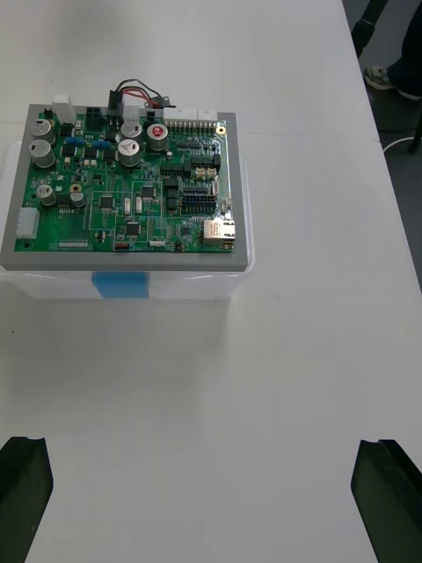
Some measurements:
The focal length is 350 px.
**Question:** Tell me how far it is between the black plug located at 118,111 and the spot at pixel 45,547. (Unit: cm)
**Answer:** 40.3

**Question:** Along the viewing direction, how far away is the black plug located at 118,111 in cm?
**Answer:** 30.6

**Question:** Work out how far the spot at pixel 94,487 is from the spot at pixel 246,64. (Unit: cm)
**Answer:** 63.0

**Question:** Compute the norm of the vector from the spot at pixel 270,129 to the spot at pixel 266,409. (Unit: cm)
**Answer:** 39.3

**Question:** How far does the camera sit from the spot at pixel 246,64 in cm?
**Answer:** 56.3

**Question:** Camera-to-spot at pixel 266,409 range in cm?
**Answer:** 37.4

